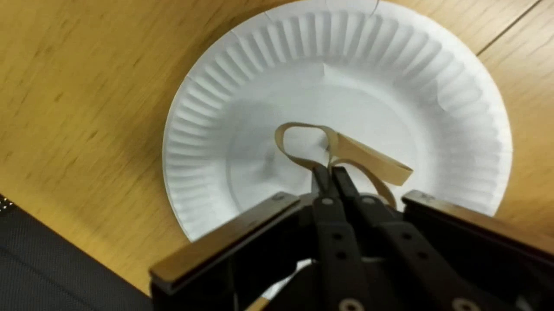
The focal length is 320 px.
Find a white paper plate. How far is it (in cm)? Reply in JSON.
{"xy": [194, 172], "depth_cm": 23.1}
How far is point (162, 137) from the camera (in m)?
0.233
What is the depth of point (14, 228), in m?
0.283
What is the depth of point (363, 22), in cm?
18.1
